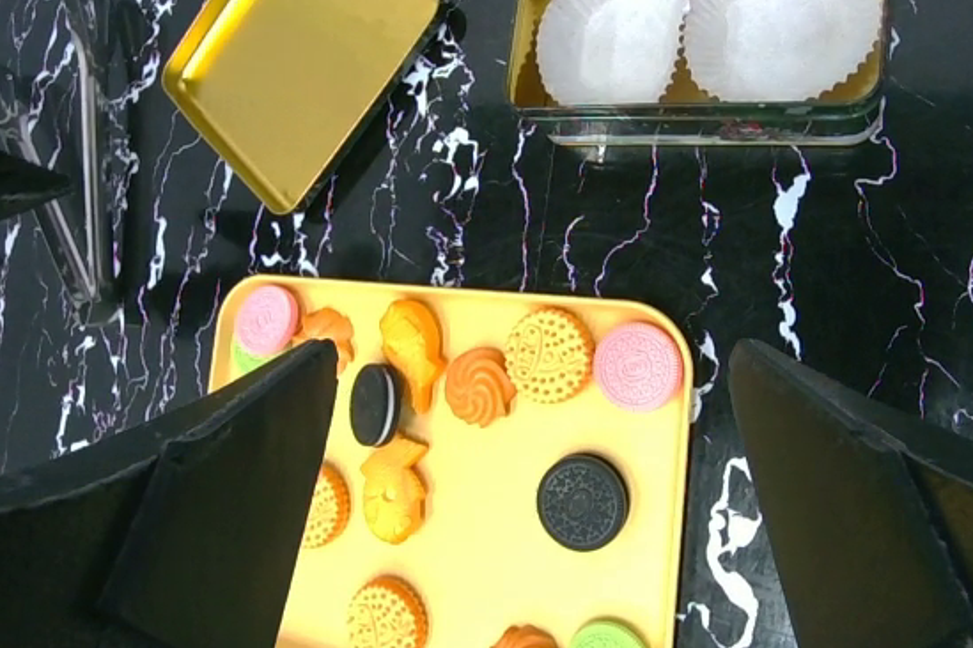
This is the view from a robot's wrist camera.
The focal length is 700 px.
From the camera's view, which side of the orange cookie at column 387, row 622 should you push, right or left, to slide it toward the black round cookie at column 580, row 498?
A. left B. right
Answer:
A
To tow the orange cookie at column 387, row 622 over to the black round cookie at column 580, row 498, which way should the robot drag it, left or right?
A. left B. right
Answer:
B
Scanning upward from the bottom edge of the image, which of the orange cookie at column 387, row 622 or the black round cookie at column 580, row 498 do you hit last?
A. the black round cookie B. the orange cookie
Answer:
A
